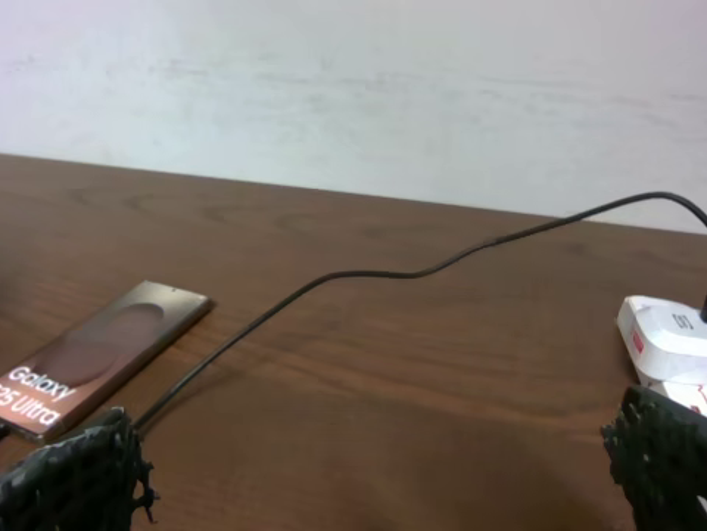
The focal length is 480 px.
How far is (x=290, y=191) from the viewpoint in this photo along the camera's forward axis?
2.085 ft

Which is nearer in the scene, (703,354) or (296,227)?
(703,354)

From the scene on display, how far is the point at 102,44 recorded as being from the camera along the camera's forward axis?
0.61m

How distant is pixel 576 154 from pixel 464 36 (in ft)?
0.61

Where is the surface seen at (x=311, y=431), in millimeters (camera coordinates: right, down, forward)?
(-26, 103, 299)

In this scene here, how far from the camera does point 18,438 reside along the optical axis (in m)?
0.29

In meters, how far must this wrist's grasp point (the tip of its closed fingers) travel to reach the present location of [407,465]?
0.20

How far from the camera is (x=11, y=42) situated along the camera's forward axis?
0.65 meters

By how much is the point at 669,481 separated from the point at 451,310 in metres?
0.34

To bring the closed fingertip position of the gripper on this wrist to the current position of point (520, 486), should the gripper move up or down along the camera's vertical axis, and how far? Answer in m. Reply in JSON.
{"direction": "down", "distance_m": 0.090}

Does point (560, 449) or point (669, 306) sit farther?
point (669, 306)

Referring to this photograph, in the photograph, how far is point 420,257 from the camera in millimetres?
488

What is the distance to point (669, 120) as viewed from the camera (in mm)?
503

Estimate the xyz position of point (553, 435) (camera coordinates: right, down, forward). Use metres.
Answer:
(0.126, 0.107, 0.297)

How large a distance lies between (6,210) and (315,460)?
51.6 cm

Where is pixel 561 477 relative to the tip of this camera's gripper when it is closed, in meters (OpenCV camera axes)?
(0.119, 0.088, 0.178)

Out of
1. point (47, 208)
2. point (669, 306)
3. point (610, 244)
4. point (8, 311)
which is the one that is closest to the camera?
point (669, 306)

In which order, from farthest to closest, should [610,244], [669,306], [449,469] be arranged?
[610,244], [669,306], [449,469]

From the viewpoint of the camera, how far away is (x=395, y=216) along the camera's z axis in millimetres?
572

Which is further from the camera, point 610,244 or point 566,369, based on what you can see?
point 610,244

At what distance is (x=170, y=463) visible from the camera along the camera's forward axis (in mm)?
278

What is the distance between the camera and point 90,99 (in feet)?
2.17

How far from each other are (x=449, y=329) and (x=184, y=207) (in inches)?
14.32

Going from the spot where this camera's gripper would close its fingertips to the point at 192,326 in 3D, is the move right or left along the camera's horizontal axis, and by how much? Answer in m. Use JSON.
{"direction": "left", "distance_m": 0.131}

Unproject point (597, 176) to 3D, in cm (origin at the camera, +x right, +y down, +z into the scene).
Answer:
(28.5, -10.4, 55.1)

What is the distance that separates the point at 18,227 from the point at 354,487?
1.581 feet

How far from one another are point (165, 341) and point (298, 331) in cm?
10.0
